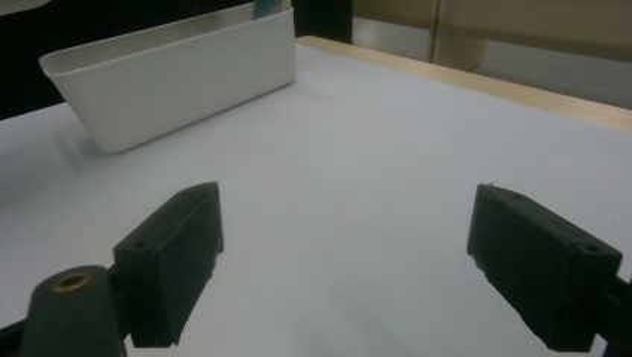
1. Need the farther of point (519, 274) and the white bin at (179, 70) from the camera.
the white bin at (179, 70)
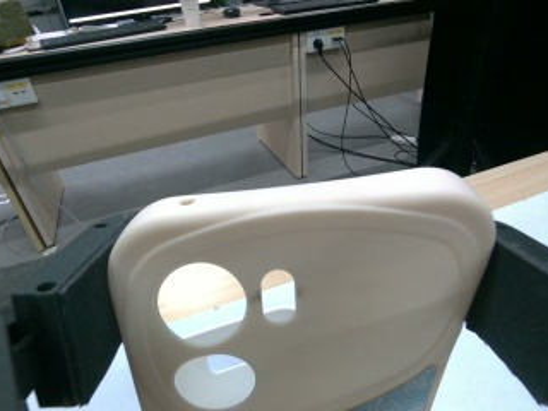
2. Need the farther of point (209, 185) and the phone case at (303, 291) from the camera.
point (209, 185)
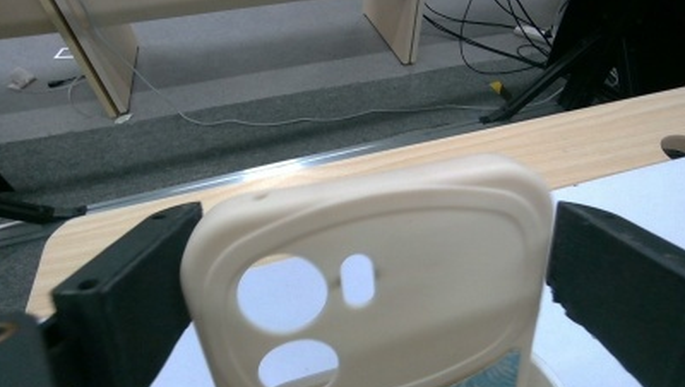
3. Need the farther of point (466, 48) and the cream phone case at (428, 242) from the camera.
point (466, 48)
